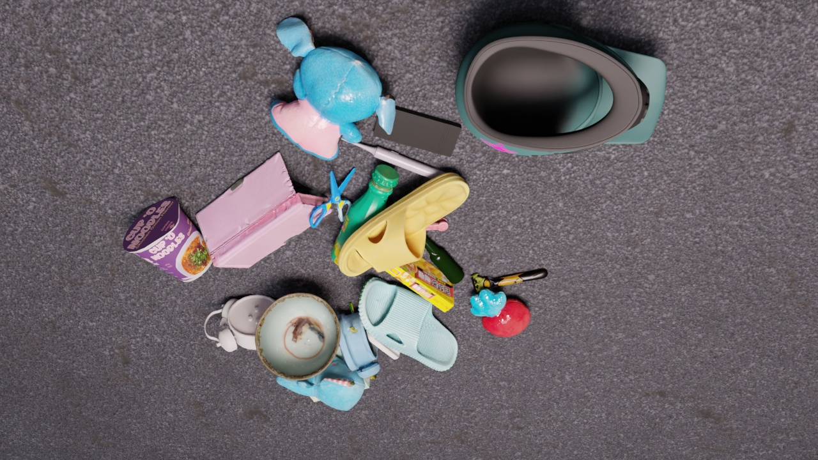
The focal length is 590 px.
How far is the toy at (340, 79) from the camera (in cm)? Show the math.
Edges: (301, 19), (302, 150)
Physical size across the view ≈ 19.6 cm
Size in pixels = √((302 − 301)² + (150 − 19)²) = 131 px
Depth = focal length × physical size ÷ size in pixels = 590 × 19.6 ÷ 131 = 88.3 cm
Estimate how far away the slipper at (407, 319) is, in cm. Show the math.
Edges: (359, 300), (458, 347)
Physical size across the view ≈ 21.6 cm
Size in pixels = √((458 − 359)² + (347 − 300)²) = 110 px
Depth = focal length × physical size ÷ size in pixels = 590 × 21.6 ÷ 110 = 115.9 cm
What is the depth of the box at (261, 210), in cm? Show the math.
Edges: (215, 267), (315, 195)
Physical size across the view ≈ 22.2 cm
Size in pixels = √((315 − 215)² + (267 − 195)²) = 123 px
Depth = focal length × physical size ÷ size in pixels = 590 × 22.2 ÷ 123 = 106.5 cm
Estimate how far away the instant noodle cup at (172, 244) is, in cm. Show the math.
Edges: (142, 211), (192, 281)
Physical size across the view ≈ 15.6 cm
Size in pixels = √((192 − 142)² + (281 − 211)²) = 86 px
Depth = focal length × physical size ÷ size in pixels = 590 × 15.6 ÷ 86 = 107.0 cm
